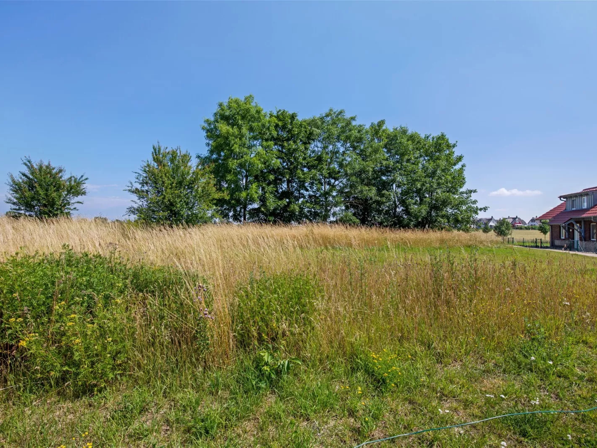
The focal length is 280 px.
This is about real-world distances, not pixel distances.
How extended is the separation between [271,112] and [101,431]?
1144 inches

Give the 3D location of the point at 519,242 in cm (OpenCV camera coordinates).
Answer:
(2970, 240, 3941)

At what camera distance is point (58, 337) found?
2705mm

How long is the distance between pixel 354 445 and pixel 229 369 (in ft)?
4.69

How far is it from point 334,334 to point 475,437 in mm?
1563

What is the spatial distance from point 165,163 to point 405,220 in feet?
73.2

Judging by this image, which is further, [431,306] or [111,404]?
[431,306]

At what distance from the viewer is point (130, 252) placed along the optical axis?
19.0 ft

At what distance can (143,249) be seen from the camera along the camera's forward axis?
5.64 meters

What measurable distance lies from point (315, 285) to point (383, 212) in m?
25.7

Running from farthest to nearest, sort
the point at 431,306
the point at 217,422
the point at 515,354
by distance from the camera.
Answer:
the point at 431,306 > the point at 515,354 > the point at 217,422

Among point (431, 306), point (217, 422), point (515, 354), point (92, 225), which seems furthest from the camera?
point (92, 225)

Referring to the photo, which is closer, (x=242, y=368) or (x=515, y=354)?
(x=242, y=368)

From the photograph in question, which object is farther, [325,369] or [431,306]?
[431,306]

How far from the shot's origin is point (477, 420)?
247 centimetres

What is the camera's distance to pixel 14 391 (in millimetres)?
2594

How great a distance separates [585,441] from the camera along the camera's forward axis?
2.28 meters

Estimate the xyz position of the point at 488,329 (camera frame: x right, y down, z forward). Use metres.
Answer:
(2.59, 1.44, 3.99)

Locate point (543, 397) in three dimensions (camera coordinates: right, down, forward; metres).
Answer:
(2.32, 1.64, 2.79)

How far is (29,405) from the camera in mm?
2472

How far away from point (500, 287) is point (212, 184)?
1092 cm

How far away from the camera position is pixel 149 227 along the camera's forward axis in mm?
9957

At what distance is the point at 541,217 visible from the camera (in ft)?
128
